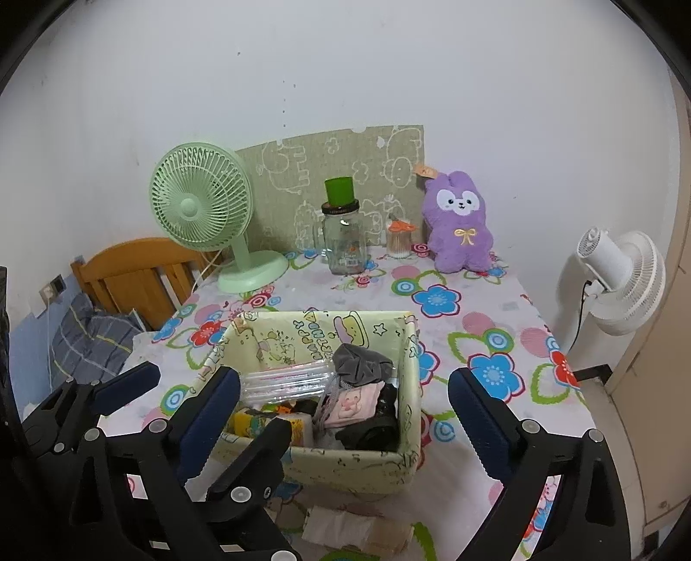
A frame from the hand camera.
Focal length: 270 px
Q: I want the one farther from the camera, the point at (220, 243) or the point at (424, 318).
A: the point at (220, 243)
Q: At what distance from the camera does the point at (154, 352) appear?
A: 39.8 cm
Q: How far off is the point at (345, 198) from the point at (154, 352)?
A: 45.7 cm
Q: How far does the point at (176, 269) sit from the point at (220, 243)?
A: 38.3 cm
